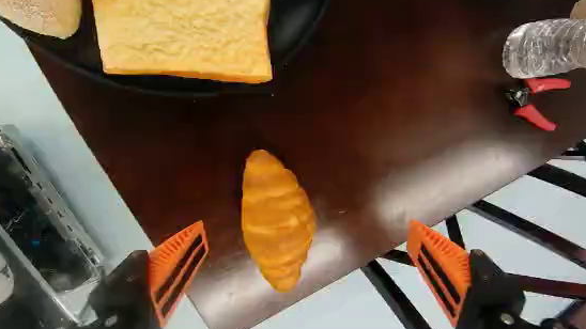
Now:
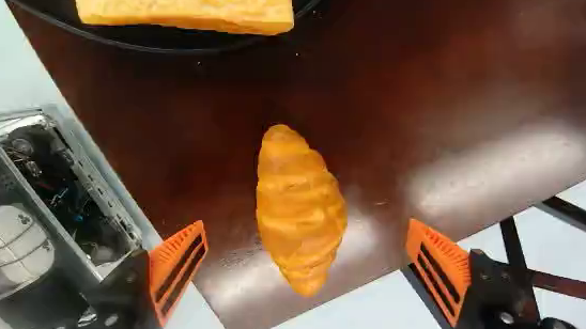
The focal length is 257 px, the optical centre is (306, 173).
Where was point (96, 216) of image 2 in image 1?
[55, 240]
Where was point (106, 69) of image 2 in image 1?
[115, 106]
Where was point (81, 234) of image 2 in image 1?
[39, 260]
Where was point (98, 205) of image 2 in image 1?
[57, 229]
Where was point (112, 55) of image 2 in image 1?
[122, 94]
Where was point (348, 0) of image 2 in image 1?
[311, 55]
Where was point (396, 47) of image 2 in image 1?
[349, 90]
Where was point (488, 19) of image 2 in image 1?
[416, 69]
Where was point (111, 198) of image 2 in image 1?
[71, 221]
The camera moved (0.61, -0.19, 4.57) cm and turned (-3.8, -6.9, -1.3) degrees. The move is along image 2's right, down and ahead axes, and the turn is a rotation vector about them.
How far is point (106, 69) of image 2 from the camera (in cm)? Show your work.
Same point in image 1: (115, 106)
Lens distortion: small
Corrected for the turn = (115, 106) rotated by (3.8, 6.9, 1.3) degrees = (158, 90)
Disparity in x = 158 − 106 = 52 px
Pixels from centre = 158 − 306 = -148 px
Depth = (focal length × move right − pixels from centre × move ahead) ÷ disparity = (257 × 0.61 − (-148) × 4.57) ÷ 52 = (156.77 − (-676.36)) ÷ 52 = 833.13 ÷ 52 = 16.0 cm
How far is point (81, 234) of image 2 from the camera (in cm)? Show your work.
Same point in image 1: (39, 260)
Lens distortion: too large to triangulate
Depth ≈ 77.7 cm
